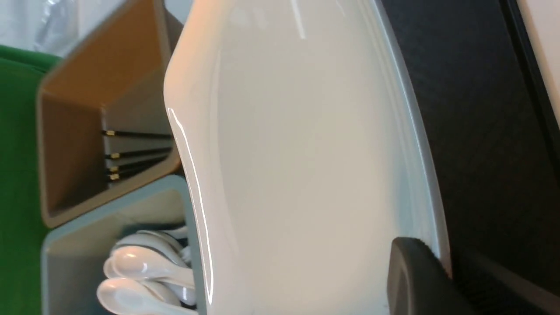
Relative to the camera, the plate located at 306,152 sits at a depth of 20.8 centimeters.
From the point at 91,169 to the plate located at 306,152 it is 50.3 centimeters.
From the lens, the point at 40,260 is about 54.1 centimeters away.
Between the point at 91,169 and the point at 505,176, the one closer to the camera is the point at 505,176.
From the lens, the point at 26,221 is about 54.3 centimeters away.
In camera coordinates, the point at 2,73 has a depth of 58.2 centimeters.
